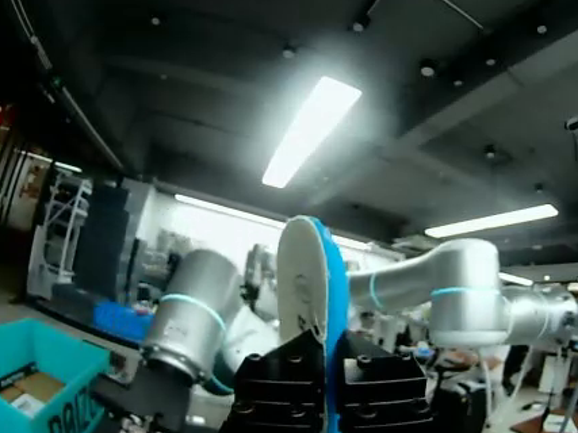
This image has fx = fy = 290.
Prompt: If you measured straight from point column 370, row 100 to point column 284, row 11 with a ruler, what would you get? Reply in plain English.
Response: They're about 1.17 m apart.

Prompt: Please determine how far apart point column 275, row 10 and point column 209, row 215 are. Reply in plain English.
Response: approx 3.78 m

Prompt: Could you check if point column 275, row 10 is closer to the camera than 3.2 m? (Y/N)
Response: Y

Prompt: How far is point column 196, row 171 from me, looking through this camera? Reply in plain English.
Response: Roughly 4.88 m.

